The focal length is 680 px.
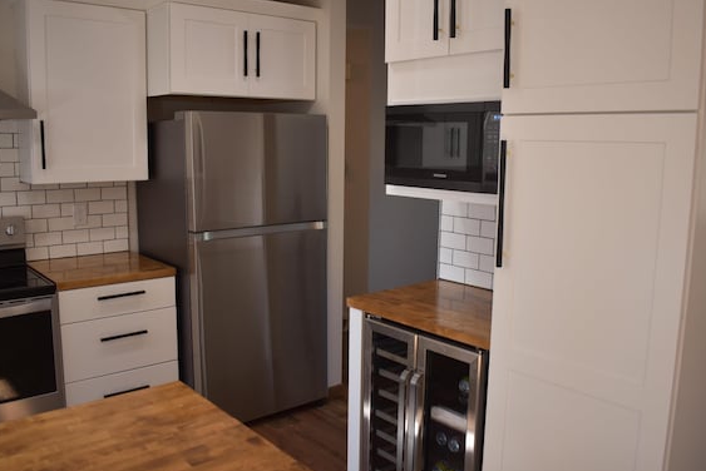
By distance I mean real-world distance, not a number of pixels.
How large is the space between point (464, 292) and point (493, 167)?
2.40 feet

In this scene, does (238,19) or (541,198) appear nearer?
(541,198)

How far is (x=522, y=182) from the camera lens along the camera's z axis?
6.83 ft

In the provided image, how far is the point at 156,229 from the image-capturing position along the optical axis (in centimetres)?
360

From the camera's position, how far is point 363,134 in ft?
17.4

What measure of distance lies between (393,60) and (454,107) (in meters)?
0.37

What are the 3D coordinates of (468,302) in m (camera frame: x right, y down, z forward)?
(0.46, 0.27, 2.74)

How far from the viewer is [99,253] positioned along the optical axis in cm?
371

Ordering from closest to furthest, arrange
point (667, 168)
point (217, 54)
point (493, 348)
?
point (667, 168) < point (493, 348) < point (217, 54)

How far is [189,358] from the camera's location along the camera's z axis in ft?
11.3

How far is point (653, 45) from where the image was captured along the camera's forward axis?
5.78ft

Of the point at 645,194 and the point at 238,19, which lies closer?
the point at 645,194

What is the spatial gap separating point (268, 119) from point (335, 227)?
0.80 meters

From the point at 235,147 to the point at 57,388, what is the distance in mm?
1414

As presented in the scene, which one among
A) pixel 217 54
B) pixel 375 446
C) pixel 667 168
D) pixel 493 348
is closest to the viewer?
pixel 667 168

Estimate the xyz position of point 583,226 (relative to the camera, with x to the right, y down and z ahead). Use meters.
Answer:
(0.66, -0.03, 1.95)

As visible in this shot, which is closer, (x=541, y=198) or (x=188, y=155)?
(x=541, y=198)

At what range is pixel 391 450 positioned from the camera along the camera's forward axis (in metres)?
2.71

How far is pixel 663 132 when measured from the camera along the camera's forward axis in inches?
69.3

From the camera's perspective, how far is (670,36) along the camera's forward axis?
1728mm

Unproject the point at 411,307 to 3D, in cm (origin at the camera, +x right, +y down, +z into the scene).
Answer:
(23, 28, 263)

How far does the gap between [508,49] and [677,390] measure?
3.55ft

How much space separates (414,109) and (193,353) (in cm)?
168
